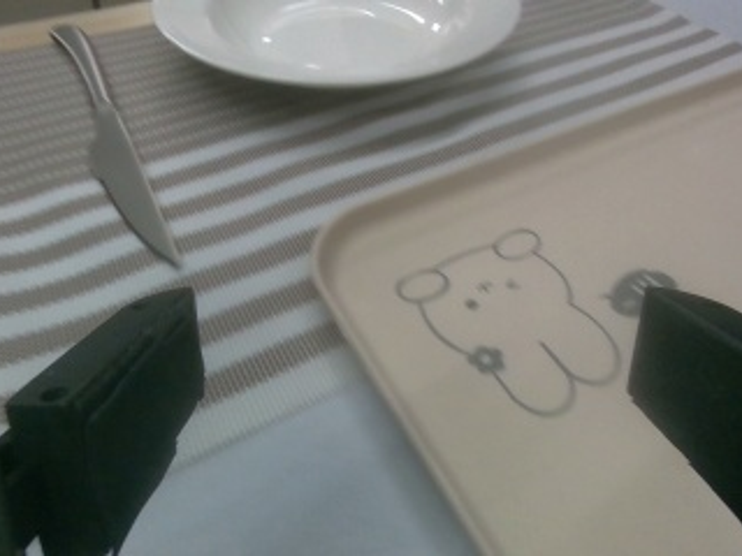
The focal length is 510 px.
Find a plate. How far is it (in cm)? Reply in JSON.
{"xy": [314, 42], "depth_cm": 30.8}
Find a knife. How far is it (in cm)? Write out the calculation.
Position in the image: (114, 165)
Edge pixels: (91, 157), (131, 140)
Size in the image = sqrt((131 - 91)^2 + (157 - 140)^2) = 43 px
Real size ≈ 2.0 cm
Depth = focal length * real size / size in the image = 510 * 2.0 / 43 = 23.7 cm
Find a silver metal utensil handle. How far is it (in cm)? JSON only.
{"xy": [68, 33], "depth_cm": 31.3}
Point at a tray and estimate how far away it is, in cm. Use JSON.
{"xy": [483, 272], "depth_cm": 20.1}
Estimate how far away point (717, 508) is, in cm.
14.9
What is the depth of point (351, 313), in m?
0.19
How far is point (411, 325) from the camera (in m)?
0.18
